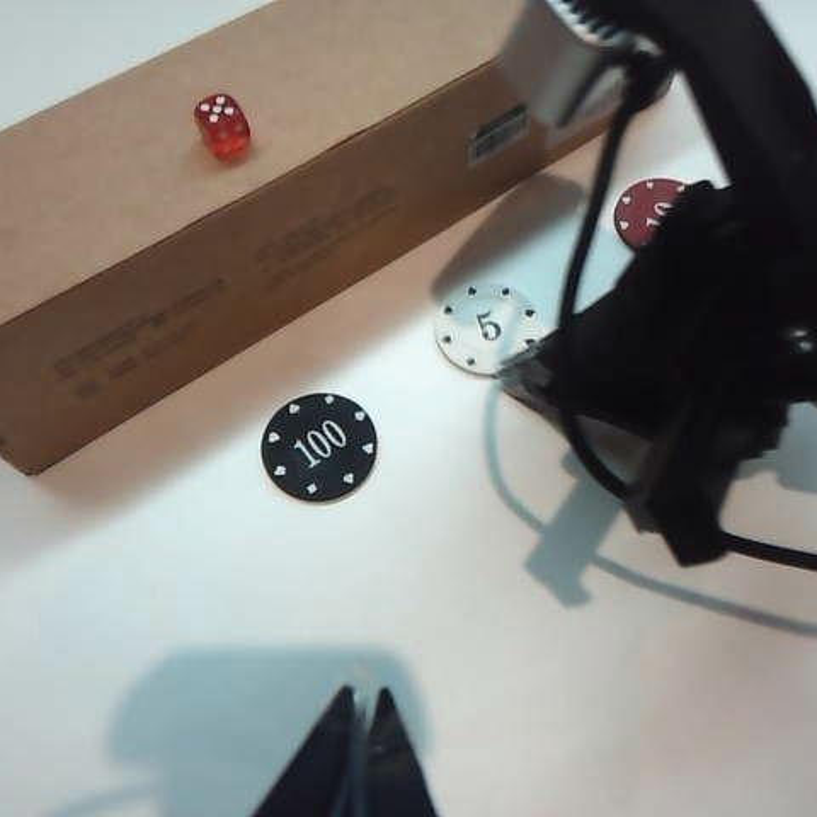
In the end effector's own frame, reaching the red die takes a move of two inches to the left, two inches up and six inches forward.
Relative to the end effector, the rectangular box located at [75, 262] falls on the left.
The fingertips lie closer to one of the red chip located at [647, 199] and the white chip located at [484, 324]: the white chip.
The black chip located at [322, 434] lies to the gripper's left.
